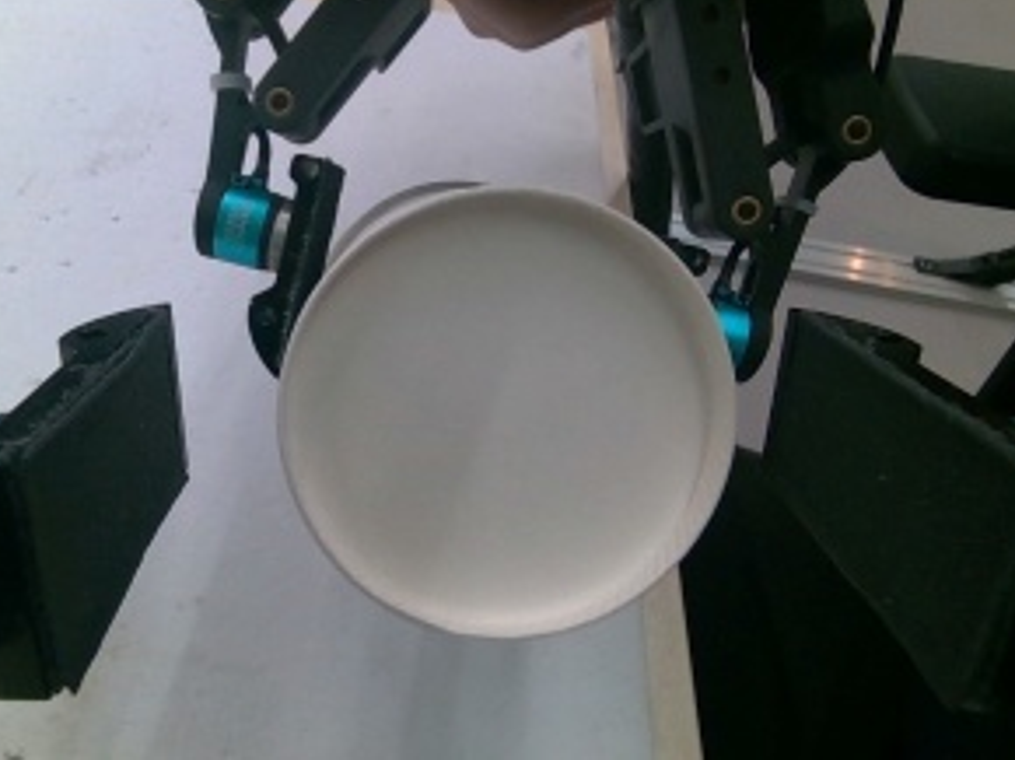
How wide does the paper cup measure in centimetres?

4.9 cm

Can you tell how far the paper cup is from the camera in centimetres?

8.3 cm

